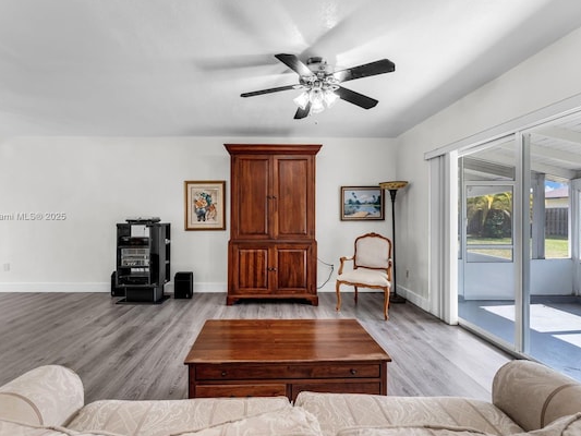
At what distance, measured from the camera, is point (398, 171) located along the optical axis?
495 cm

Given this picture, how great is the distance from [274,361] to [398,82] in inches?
108

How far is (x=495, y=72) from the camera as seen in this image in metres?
2.69

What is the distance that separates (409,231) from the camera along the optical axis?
4.57m

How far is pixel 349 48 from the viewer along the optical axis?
2292 mm

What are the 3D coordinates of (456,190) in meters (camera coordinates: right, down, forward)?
(1.99, -0.34, 3.65)

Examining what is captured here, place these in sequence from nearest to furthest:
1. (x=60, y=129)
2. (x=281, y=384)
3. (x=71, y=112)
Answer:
1. (x=281, y=384)
2. (x=71, y=112)
3. (x=60, y=129)

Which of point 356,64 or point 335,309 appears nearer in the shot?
point 356,64

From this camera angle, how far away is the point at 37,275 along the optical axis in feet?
15.1

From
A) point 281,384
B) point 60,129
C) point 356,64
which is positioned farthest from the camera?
point 60,129

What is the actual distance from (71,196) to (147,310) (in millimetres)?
2469

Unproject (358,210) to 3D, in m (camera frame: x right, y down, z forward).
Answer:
(1.12, -0.12, 4.97)

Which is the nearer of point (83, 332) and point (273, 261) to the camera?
point (83, 332)

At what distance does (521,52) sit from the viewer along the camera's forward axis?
2.38 m

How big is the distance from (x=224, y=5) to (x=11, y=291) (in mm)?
5595

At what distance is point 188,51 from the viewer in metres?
2.29

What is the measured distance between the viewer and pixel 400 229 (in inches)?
190

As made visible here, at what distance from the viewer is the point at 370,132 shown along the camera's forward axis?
4.69 meters

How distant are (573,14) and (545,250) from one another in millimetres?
1845

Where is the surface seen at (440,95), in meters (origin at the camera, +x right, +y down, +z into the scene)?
(1.60, -1.31, 3.22)

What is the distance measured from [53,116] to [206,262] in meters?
2.93

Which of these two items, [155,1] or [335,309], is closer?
[155,1]

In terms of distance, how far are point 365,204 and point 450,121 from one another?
182 cm
